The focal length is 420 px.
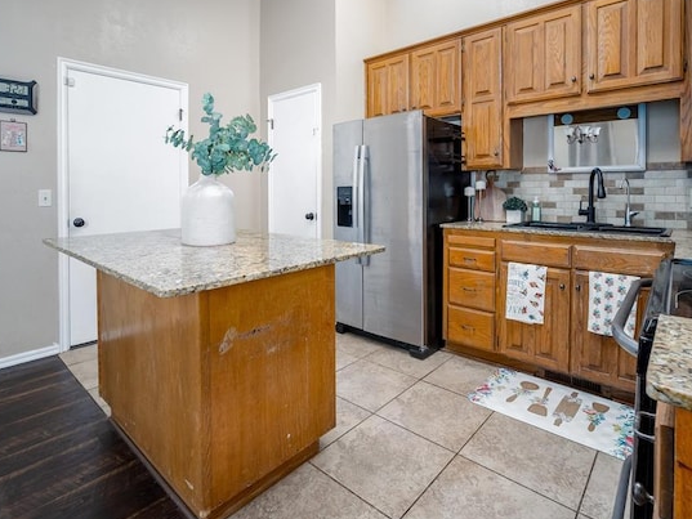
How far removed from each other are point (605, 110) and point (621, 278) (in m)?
1.26

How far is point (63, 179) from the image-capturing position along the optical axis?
10.0 feet

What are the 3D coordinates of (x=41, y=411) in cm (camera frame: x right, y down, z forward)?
(-165, 83, 231)

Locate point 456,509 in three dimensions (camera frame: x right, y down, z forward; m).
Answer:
(0.41, 0.93, 1.57)

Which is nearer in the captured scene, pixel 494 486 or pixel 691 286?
pixel 691 286

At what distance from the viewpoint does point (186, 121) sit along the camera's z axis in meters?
3.71

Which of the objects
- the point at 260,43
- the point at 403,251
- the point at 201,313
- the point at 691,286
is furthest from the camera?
the point at 260,43

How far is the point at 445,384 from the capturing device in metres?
2.59

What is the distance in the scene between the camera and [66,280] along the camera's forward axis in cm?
314

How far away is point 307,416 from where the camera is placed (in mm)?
1760

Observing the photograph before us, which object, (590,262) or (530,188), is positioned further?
(530,188)

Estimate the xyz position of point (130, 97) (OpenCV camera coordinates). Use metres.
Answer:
(-1.72, -1.30, 3.36)

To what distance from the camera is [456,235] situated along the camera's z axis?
292cm

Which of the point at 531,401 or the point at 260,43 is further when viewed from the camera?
the point at 260,43

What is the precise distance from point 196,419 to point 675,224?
291 cm

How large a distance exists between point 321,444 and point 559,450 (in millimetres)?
1091

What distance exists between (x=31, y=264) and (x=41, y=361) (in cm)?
69

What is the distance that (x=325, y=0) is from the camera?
3.57m

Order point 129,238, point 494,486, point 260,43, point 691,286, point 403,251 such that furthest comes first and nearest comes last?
point 260,43, point 403,251, point 129,238, point 494,486, point 691,286

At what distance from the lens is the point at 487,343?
9.21 ft

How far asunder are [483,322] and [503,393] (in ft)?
1.70

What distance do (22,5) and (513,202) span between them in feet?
12.0

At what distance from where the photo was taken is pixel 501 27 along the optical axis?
2871 mm
